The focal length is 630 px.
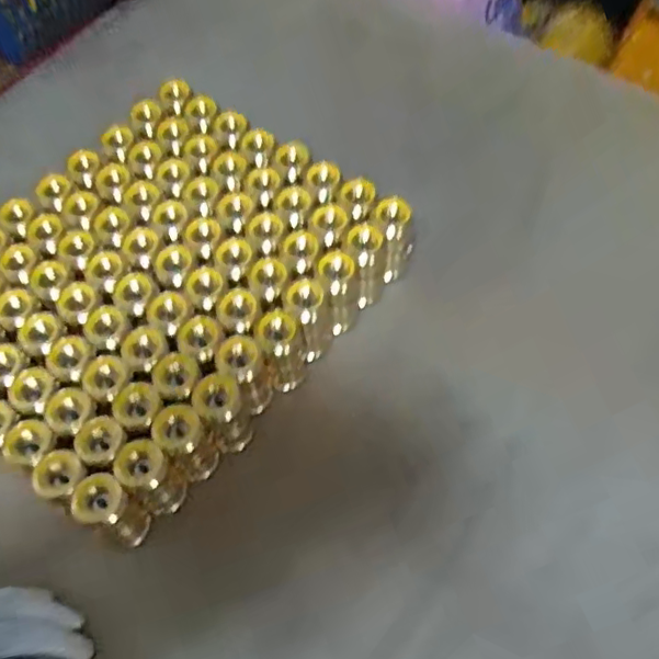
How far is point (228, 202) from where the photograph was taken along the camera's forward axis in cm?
49.9

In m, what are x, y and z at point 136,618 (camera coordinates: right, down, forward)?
(-0.126, 0.189, 0.385)

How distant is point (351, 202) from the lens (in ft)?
1.61

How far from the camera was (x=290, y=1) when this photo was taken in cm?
89.9

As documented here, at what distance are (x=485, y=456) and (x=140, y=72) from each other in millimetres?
678

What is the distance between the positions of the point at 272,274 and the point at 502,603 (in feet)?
0.90

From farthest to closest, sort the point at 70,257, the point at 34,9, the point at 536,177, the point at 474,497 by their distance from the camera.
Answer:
the point at 34,9 → the point at 536,177 → the point at 70,257 → the point at 474,497

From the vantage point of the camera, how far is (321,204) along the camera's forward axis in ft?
1.61

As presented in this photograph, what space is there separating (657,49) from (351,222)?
0.92 meters

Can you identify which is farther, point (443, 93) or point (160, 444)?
point (443, 93)

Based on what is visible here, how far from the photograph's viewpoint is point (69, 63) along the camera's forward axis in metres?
0.80

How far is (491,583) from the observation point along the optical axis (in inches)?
15.80

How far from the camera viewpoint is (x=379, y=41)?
66.5cm

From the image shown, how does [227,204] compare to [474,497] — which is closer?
[474,497]

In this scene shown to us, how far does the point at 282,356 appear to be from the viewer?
1.426 feet

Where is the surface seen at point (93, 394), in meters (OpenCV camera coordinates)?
(-0.158, 0.044, 0.412)

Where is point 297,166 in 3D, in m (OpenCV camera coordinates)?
(-0.026, -0.126, 0.510)

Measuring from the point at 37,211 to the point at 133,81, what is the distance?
1.385 ft

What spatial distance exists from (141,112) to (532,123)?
0.41 meters

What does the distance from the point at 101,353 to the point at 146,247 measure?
9.6 cm

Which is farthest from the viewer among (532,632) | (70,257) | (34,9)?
(34,9)

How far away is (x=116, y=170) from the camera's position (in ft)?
1.70
